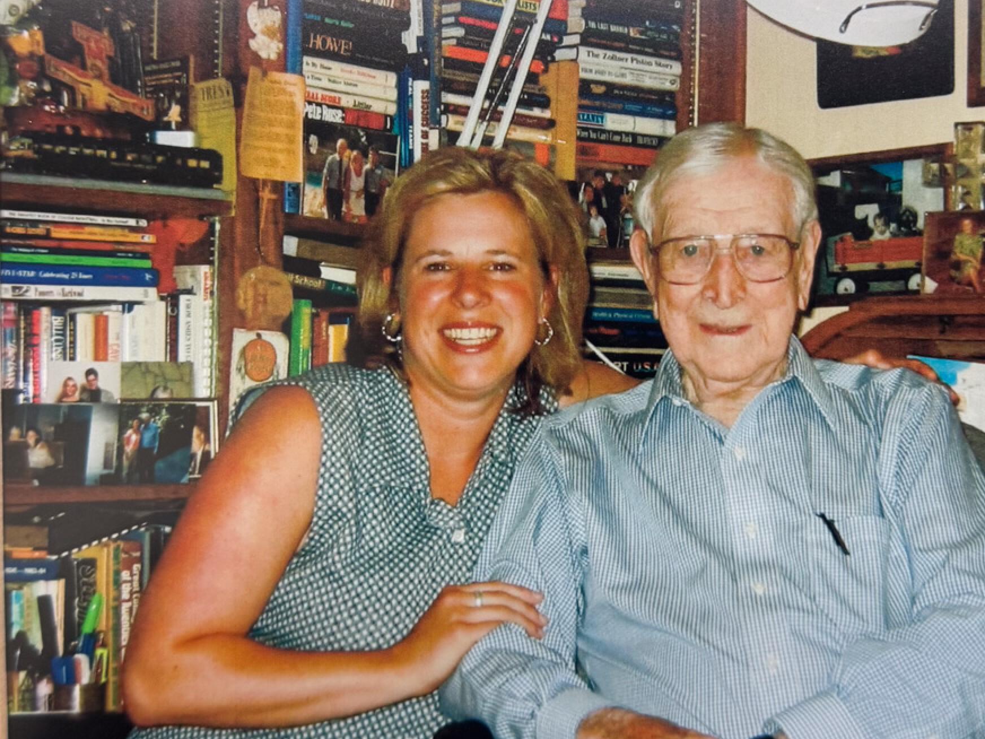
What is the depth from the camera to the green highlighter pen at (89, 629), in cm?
198.6
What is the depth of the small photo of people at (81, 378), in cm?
201.2
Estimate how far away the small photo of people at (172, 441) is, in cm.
209.6
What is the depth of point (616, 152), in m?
2.588
